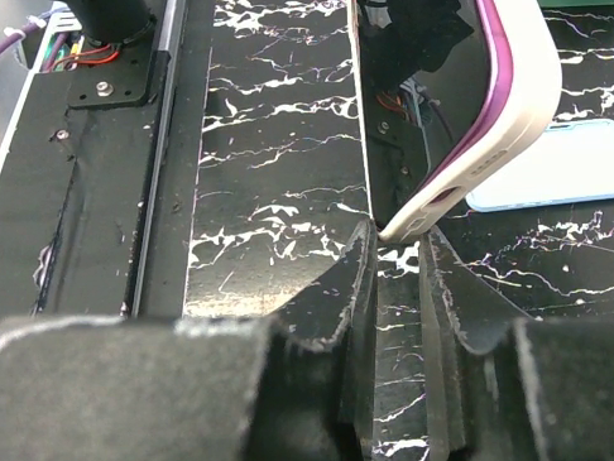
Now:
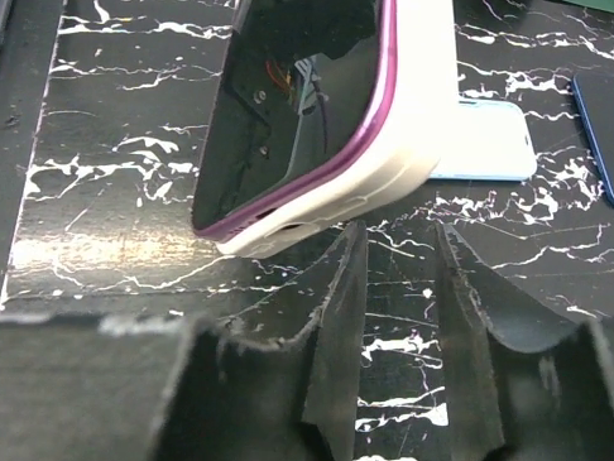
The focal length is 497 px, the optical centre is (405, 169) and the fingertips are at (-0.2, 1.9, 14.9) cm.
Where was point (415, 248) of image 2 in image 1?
[521, 277]
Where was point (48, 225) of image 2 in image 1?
[207, 287]
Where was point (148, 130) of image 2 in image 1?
[273, 199]
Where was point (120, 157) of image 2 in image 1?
[254, 224]
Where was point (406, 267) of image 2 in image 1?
[514, 296]
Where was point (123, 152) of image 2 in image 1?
[256, 220]
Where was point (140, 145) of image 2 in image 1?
[269, 213]
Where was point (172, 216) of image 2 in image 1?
[298, 270]
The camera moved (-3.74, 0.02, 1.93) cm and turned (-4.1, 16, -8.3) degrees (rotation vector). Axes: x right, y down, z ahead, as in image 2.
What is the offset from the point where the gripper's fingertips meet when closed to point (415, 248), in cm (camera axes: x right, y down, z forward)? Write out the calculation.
In image 1: (521, 277)
Lens distortion: small
Corrected for the turn = (521, 277) rotated by (4.1, -16, 8.3) degrees = (366, 243)
Parallax in x = 366 - 415 = -49 px
Pixels from centre = 366 - 405 = -39 px
Depth = (focal length * move right - pixels from centre * move ahead) / parallax = (497 * (-3.74) - (-39) * 1.93) / (-49) = (-1858.78 - (-75.27)) / (-49) = -1783.51 / (-49) = 36.4 cm
Right of the camera = (x - centre x) * depth / focal length = (415 - 405) * 36.4 / 497 = 0.7 cm
Down from the camera = (y - centre y) * depth / focal length = (248 - 169) * 36.4 / 497 = 5.8 cm
From the fingertips = (right, down, depth) - fingertips = (0.7, 5.8, 36.4) - (-0.2, 1.9, 14.9) = (0.9, 3.9, 21.5) cm
Is that point where the fingertips would close? no
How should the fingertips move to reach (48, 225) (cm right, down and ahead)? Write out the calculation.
In image 1: (207, 287)
Lens distortion: too large to triangulate
Depth: about 29.7 cm
Right of the camera: about -21.7 cm
Down from the camera: about 3.4 cm
From the fingertips = (right, down, depth) - fingertips = (-21.7, 3.4, 29.7) - (-0.2, 1.9, 14.9) = (-21.5, 1.5, 14.8) cm
Is that point where the fingertips would close? no
